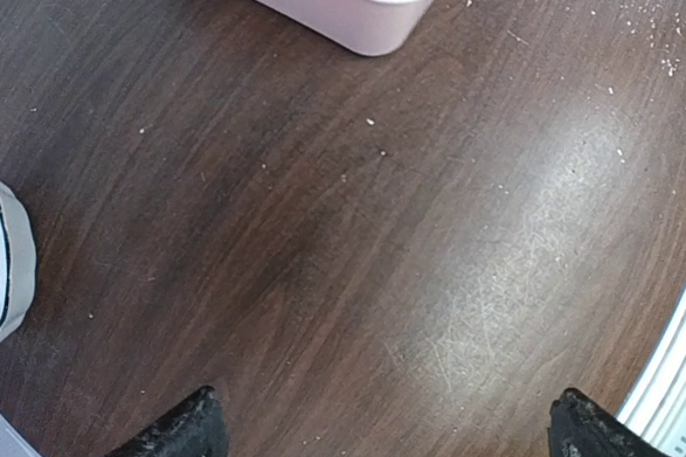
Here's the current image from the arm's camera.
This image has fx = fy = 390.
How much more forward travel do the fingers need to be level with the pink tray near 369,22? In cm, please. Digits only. 15.5
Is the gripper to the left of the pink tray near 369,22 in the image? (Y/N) N.
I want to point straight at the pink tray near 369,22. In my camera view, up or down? up
